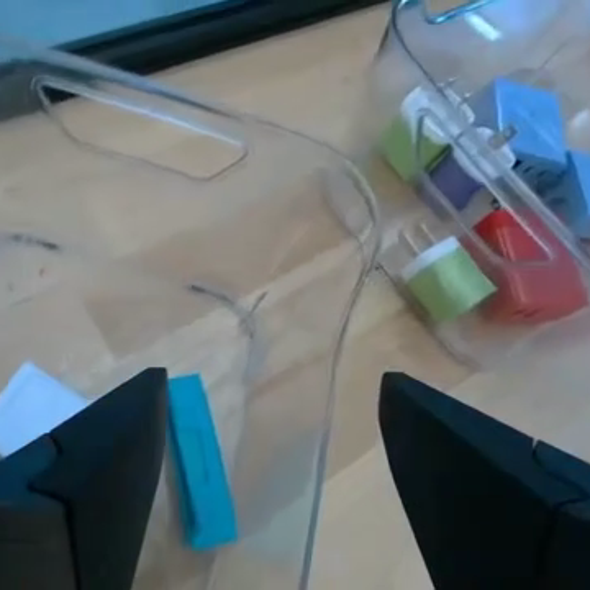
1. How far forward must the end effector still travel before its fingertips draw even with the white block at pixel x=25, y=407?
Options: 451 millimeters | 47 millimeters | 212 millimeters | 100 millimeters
100 millimeters
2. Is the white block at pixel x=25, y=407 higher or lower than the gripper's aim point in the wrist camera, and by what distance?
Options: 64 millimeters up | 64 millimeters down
64 millimeters down
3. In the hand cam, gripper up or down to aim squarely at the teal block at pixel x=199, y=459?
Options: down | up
down
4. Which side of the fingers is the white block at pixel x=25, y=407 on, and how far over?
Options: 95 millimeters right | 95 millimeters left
95 millimeters left
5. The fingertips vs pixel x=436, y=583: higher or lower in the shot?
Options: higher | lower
higher
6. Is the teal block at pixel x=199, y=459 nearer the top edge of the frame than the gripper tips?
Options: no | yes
no
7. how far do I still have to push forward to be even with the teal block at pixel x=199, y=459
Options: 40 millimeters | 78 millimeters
78 millimeters
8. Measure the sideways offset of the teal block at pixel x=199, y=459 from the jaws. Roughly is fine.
20 millimeters left
